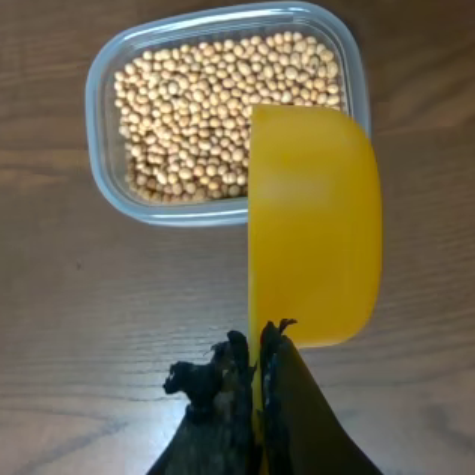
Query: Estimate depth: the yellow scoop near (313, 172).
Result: 0.110 meters, roughly.
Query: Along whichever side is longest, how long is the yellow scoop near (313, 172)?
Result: My estimate is 0.056 meters.
